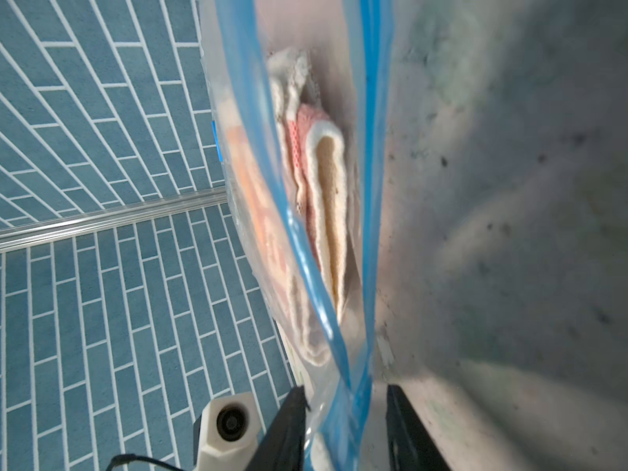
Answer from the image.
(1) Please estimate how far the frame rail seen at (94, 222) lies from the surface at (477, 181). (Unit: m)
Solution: Roughly 0.846m.
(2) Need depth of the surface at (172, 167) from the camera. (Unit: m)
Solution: I'd say 0.664m.
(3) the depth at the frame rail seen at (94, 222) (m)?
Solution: Around 0.692m.
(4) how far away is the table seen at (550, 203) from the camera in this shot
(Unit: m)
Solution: Depth: 0.047m.
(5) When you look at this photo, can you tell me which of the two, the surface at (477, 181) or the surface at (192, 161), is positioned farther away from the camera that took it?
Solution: That's the surface at (192, 161).
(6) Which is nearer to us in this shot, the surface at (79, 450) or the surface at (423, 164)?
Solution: That would be the surface at (423, 164).
